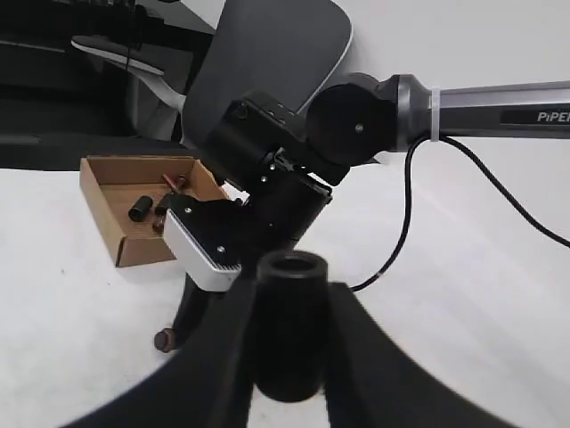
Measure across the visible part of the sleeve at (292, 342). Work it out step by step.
Real span ≈ 3.6 cm
Edge pixels: (292, 251), (292, 402)
Span in the image = 402 − 251 = 151 px
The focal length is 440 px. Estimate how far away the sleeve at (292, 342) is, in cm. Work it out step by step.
Distance = focal length × real span / span in the image = 440 × 3.6 / 151 = 10.5 cm
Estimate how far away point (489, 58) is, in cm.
80.0
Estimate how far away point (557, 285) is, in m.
0.73
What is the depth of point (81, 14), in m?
1.25
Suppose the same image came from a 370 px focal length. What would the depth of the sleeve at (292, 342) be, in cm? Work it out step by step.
Distance = focal length × real span / span in the image = 370 × 3.6 / 151 = 8.8 cm
